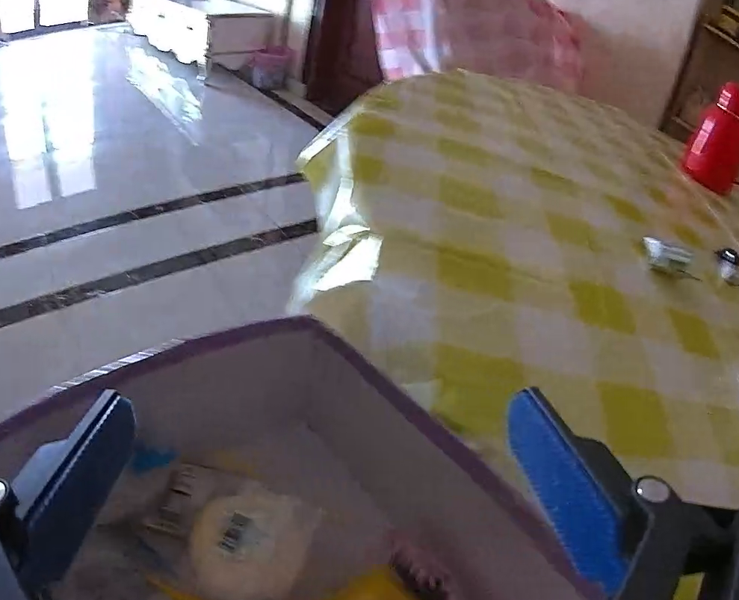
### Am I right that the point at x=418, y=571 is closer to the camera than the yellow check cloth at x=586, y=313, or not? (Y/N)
Y

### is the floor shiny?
yes, the floor is glossy and reflects the light.

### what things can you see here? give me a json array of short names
["yellow and white checked tablecloth", "purple-rimmed box", "round pale packet with a barcode", "red bottle", "small silvery item", "pink checked cloth", "white cabinet", "pink bin", "blue gripper fingers"]

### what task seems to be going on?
probably moving items between a table and a storage box

